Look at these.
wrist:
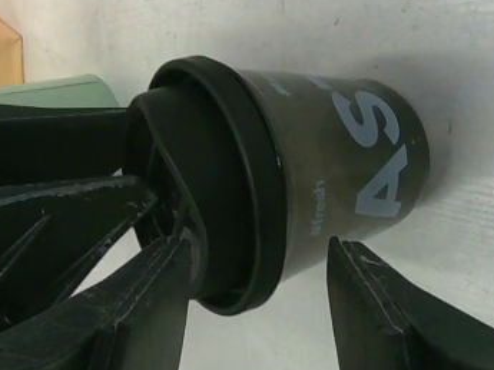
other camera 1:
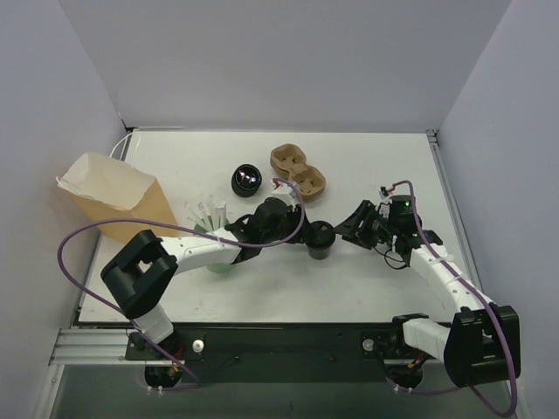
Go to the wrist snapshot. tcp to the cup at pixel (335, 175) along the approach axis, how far approx. 28 millimetres
